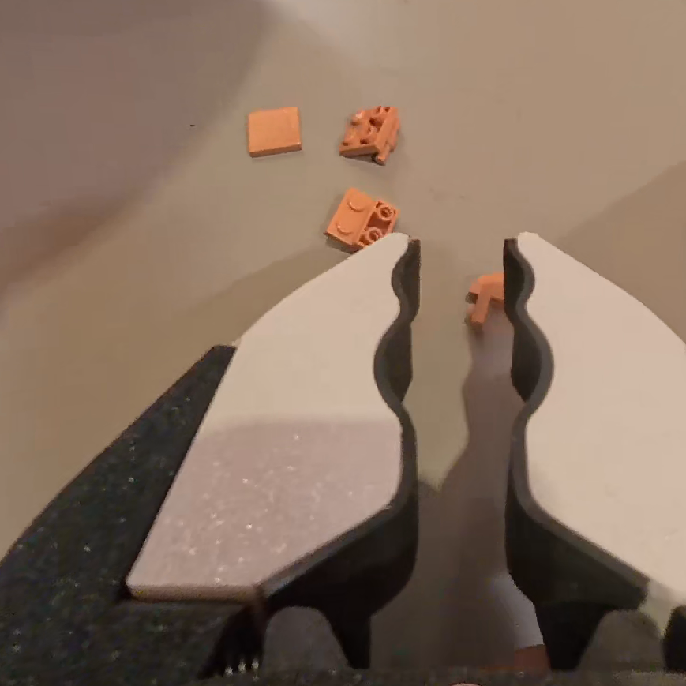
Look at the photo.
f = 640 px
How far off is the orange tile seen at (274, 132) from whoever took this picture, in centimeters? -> About 20.4 centimeters.
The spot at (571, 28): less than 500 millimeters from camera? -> Yes
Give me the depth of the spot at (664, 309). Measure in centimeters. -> Approximately 16.0 centimeters.
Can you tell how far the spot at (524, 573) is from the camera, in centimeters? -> 7.6 centimeters from the camera.
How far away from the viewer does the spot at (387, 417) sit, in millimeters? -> The depth is 84 millimeters.
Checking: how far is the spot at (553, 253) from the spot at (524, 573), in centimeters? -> Straight line: 5.9 centimeters.
